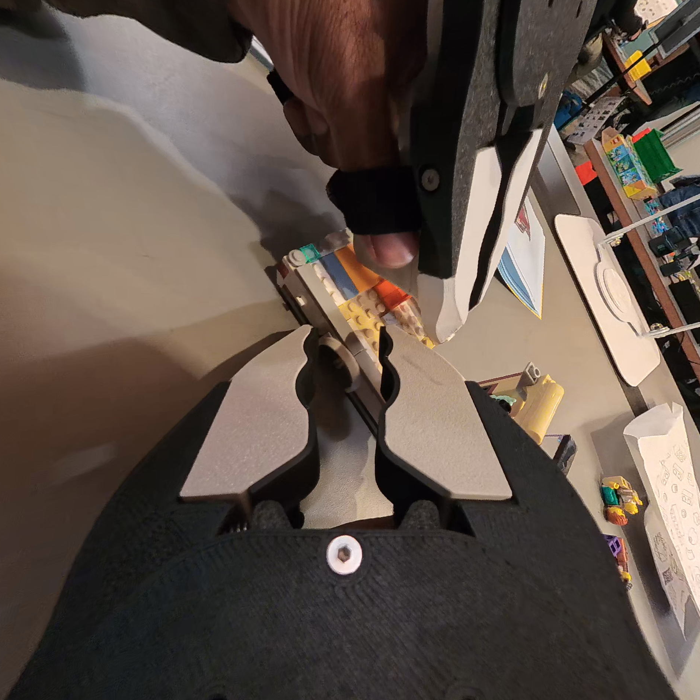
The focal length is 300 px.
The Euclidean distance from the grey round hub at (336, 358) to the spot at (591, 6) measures 157 millimetres.
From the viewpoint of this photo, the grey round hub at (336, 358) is 155 millimetres away.
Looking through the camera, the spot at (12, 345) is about 101 millimetres away.
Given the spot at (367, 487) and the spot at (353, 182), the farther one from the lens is the spot at (367, 487).
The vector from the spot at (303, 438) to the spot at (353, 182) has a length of 92 millimetres.
